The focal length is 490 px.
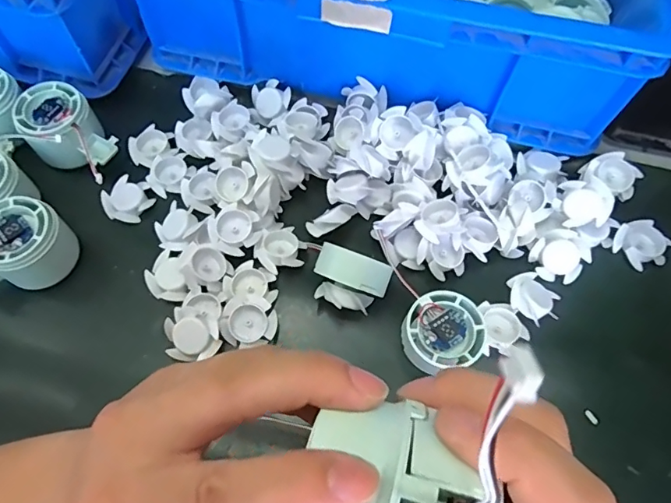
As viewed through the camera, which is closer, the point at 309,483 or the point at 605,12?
the point at 309,483

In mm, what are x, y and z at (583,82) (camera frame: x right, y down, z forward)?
(190, -130, 380)

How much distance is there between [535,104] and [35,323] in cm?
43.5

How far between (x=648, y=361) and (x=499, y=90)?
23.5 cm

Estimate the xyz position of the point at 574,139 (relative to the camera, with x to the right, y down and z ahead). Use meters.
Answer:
(0.201, -0.094, 0.416)

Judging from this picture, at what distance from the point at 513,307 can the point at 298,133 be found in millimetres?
221

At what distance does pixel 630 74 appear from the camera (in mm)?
344

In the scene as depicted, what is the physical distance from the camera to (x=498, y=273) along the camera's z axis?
38.6cm

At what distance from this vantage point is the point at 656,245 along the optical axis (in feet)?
1.304

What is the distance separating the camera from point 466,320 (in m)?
0.336

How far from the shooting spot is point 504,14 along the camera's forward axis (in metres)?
0.331

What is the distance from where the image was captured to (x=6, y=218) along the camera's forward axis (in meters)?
0.347

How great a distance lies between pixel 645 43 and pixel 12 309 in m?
0.488

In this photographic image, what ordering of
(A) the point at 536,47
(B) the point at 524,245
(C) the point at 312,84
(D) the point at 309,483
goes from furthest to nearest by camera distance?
(C) the point at 312,84
(B) the point at 524,245
(A) the point at 536,47
(D) the point at 309,483

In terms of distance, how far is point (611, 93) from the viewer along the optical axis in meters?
0.379

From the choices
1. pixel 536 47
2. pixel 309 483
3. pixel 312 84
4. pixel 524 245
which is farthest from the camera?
pixel 312 84

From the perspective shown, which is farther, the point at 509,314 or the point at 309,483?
the point at 509,314

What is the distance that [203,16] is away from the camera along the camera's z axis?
39.3 cm

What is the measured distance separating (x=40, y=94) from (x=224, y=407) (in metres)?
0.382

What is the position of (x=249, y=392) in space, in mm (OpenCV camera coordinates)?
(-23, 38, 130)

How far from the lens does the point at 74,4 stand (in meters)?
0.371

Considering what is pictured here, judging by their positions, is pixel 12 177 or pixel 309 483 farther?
pixel 12 177

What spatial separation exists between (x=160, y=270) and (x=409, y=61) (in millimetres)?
266
